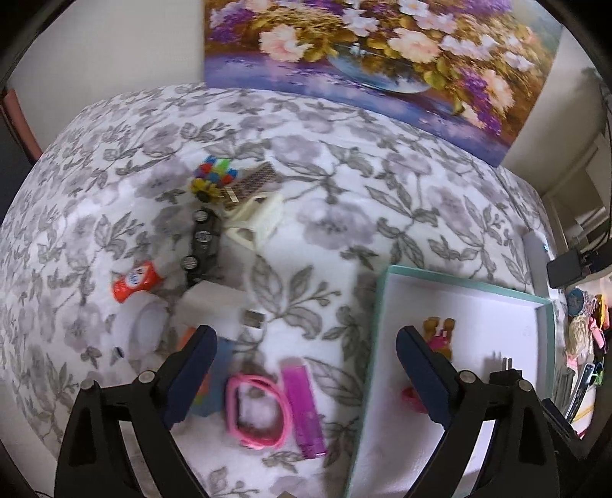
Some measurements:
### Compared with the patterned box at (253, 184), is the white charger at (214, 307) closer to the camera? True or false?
True.

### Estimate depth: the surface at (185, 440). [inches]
Somewhere near 5.3 inches.

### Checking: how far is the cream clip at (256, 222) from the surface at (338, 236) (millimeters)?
Best guess: 81 millimeters.

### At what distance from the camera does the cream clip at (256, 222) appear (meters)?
It's roughly 0.178 meters from the lens.

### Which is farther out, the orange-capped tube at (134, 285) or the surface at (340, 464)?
That would be the orange-capped tube at (134, 285).

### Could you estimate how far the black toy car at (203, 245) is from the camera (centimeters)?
The black toy car at (203, 245) sits about 17.5 centimeters away.

